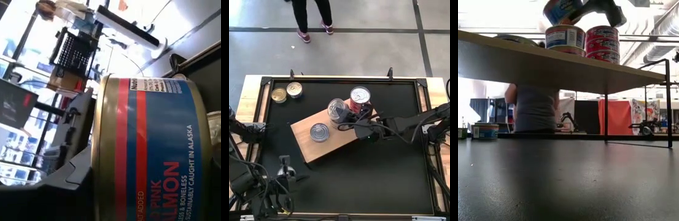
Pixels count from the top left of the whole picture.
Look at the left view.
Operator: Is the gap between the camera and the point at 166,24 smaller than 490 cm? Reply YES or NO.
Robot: YES
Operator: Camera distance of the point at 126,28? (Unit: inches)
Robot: 96.6
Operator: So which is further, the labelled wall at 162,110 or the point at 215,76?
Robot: point at 215,76
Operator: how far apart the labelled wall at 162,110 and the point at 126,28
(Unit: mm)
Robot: 2586
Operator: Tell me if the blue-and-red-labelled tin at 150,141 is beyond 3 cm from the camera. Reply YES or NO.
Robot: YES
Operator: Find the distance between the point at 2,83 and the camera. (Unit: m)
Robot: 0.794
